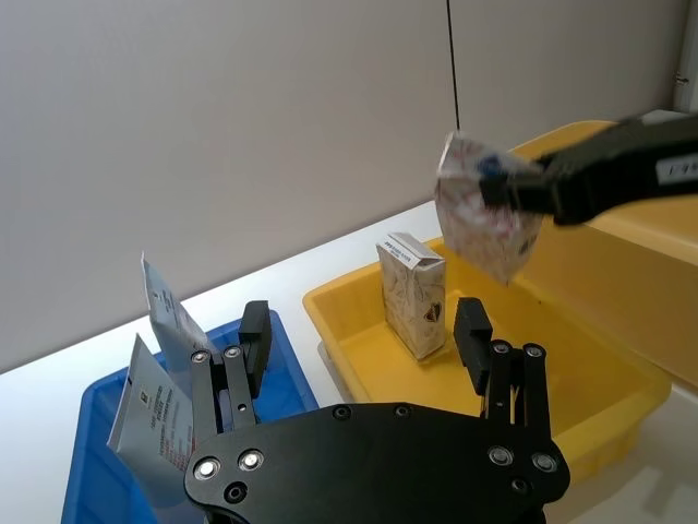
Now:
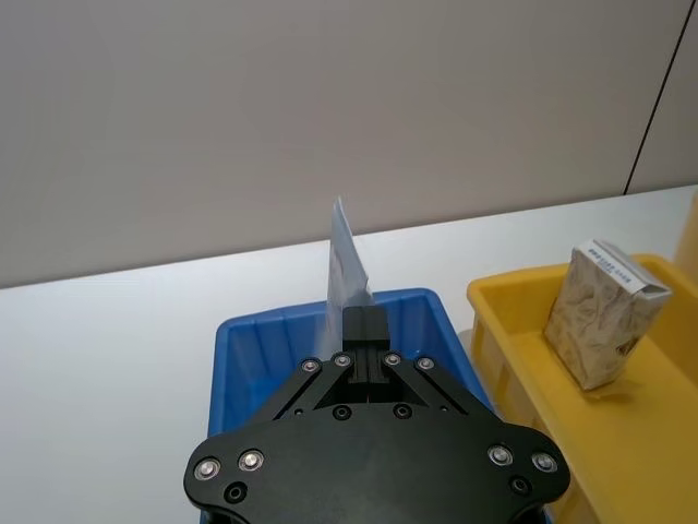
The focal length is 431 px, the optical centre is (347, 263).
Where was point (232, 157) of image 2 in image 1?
[87, 237]
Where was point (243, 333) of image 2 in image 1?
[109, 389]
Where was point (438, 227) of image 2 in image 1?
[303, 254]
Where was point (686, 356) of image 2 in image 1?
[495, 309]
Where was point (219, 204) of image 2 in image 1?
[88, 282]
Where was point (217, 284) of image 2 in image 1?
[99, 356]
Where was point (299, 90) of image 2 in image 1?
[131, 166]
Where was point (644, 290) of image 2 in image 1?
[421, 264]
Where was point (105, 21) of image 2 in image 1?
out of view
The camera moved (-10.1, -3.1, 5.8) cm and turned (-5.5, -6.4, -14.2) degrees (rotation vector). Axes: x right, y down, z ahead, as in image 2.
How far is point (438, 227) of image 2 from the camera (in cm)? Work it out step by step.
In image 1: (303, 254)
Lens distortion: small
Corrected for the turn = (303, 254) rotated by (5.5, 6.4, 14.2) degrees = (359, 208)
Disparity in x = 359 - 438 = -79 px
Pixels from centre = 359 - 347 = 12 px
Depth = (focal length · move right - pixels from centre · move ahead) / disparity = (431 · (-10.1) - 12 · 5.8) / (-79) = (-4353.1 - 69.6) / (-79) = -4422.7 / (-79) = 56.0 cm
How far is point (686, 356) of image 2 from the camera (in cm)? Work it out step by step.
In image 1: (495, 309)
Lens distortion: small
Corrected for the turn = (495, 309) rotated by (5.5, 6.4, 14.2) degrees = (537, 311)
Disparity in x = 537 - 686 = -149 px
Pixels from centre = 537 - 347 = 190 px
Depth = (focal length · move right - pixels from centre · move ahead) / disparity = (431 · (-10.1) - 190 · 5.8) / (-149) = (-4353.1 - 1102) / (-149) = -5455.1 / (-149) = 36.6 cm
